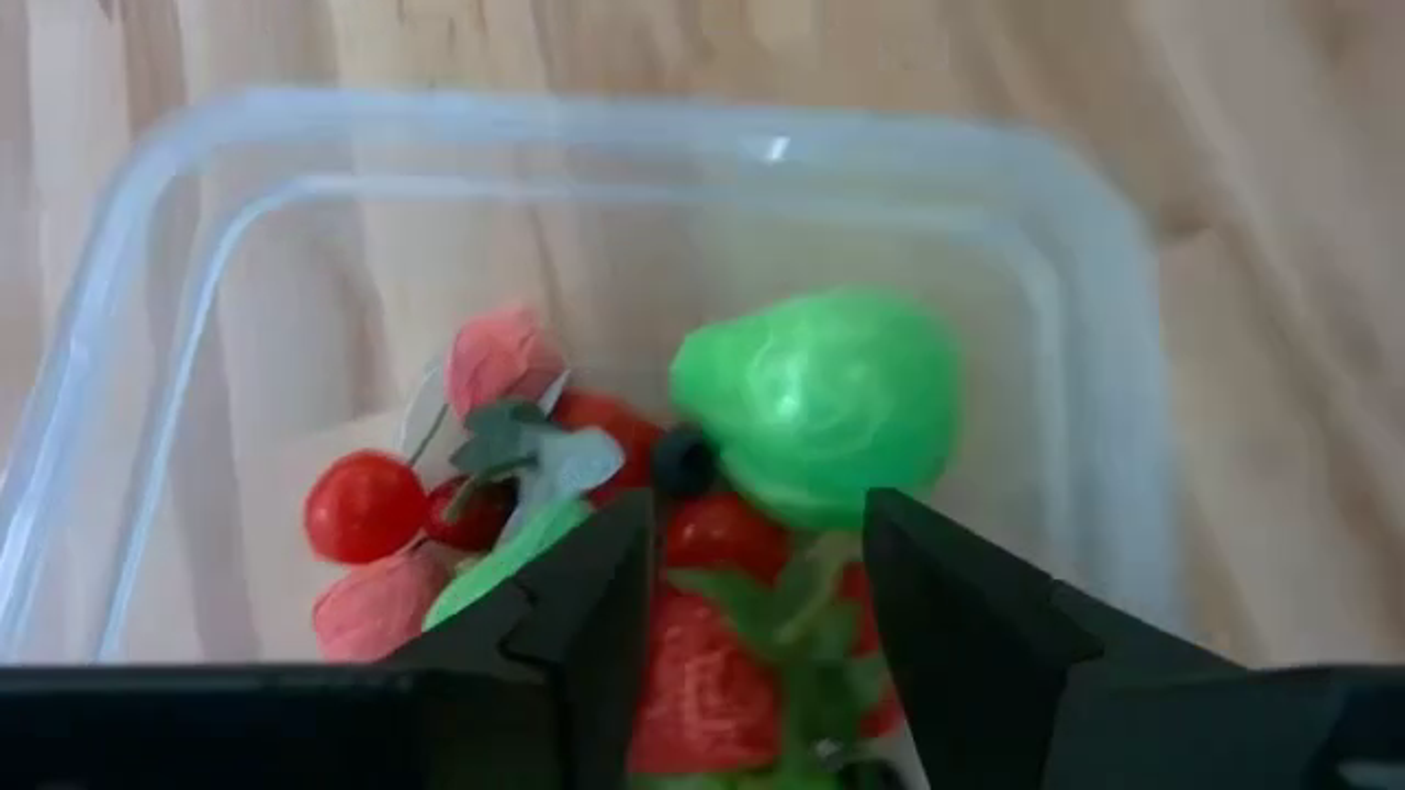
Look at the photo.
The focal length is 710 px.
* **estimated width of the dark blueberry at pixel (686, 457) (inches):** 0.5
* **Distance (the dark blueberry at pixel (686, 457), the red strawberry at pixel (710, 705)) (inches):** 1.7
